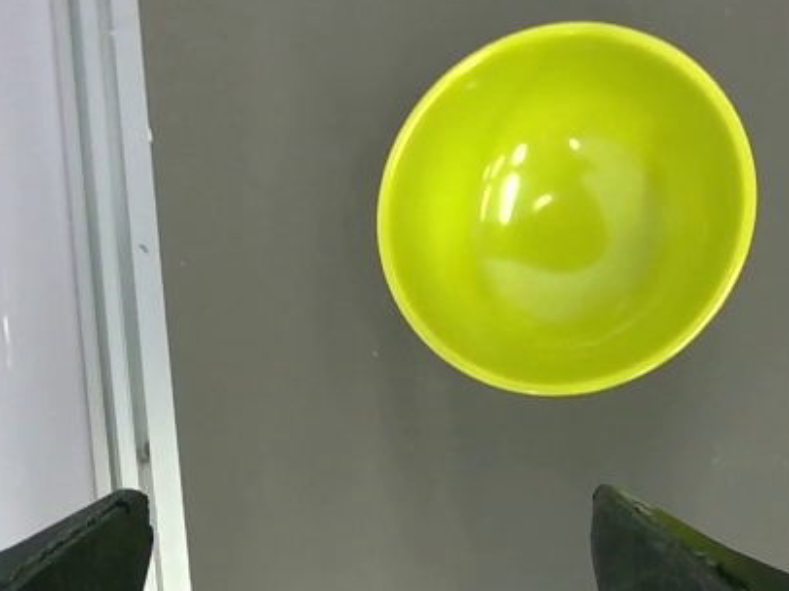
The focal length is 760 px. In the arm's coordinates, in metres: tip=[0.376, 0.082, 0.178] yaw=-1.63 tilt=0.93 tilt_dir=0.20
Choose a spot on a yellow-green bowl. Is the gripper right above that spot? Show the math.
Yellow-green bowl: pixel (570, 195)
Going straight down, the gripper lands at: (501, 463)
Gap right in the image ~ 0.028 m
Gap up in the image ~ 0.094 m
Image right, in the arm's axes = (cos(yaw), sin(yaw)) = (cos(-1.63), sin(-1.63)) = (-0.059, -0.998)
Image up, in the arm's axes = (-sin(yaw), cos(yaw)) = (0.998, -0.059)
Move = gap right * image right + gap up * image up = 0.028 * (-0.059, -0.998) + 0.094 * (0.998, -0.059) = (0.092, -0.033) m
Goal = tip + move = (0.376, 0.082) + (0.092, -0.033) = (0.468, 0.049) m
Distance to move = sqrt(0.092**2 + (-0.033)**2) = 0.098 m
Lined up (within 0.02 m)? 0.098 >= 0.02, so no
